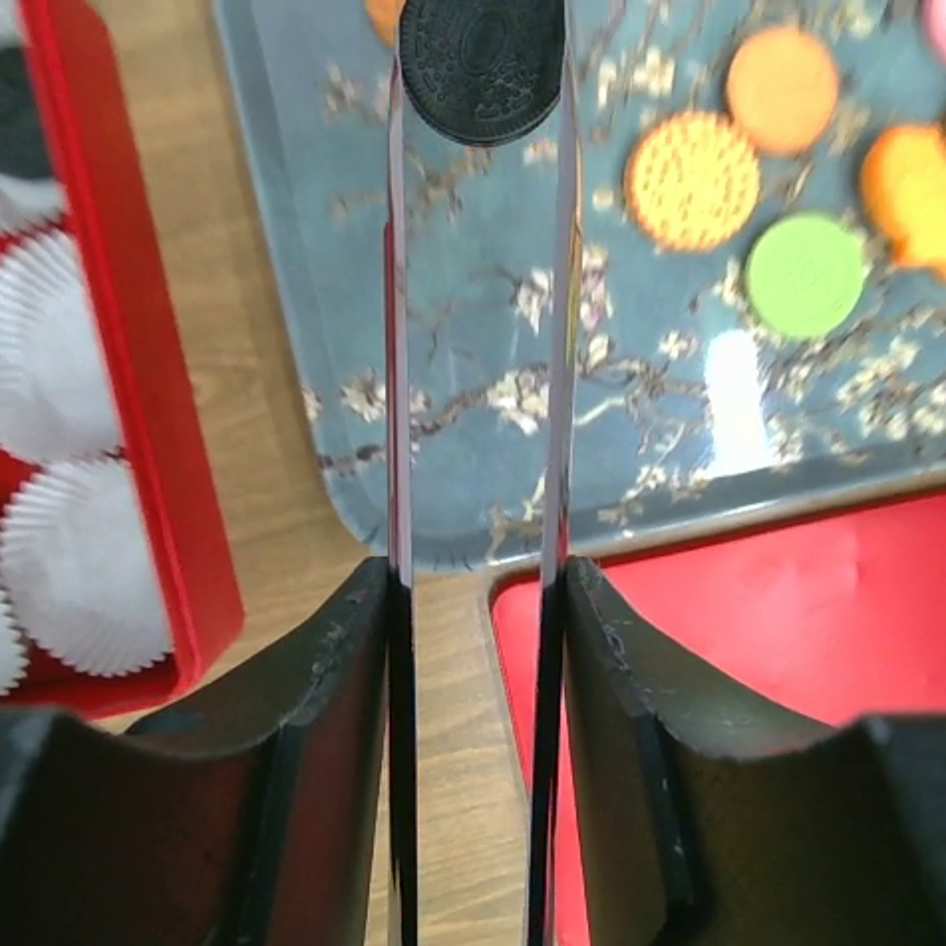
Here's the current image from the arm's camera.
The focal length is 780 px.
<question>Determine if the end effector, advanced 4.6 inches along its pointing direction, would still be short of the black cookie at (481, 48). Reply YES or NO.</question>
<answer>NO</answer>
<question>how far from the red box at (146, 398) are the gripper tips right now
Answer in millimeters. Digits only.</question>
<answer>155</answer>
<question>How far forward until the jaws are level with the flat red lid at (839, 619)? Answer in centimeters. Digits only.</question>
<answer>7.6</answer>
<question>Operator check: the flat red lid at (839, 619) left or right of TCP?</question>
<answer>right</answer>
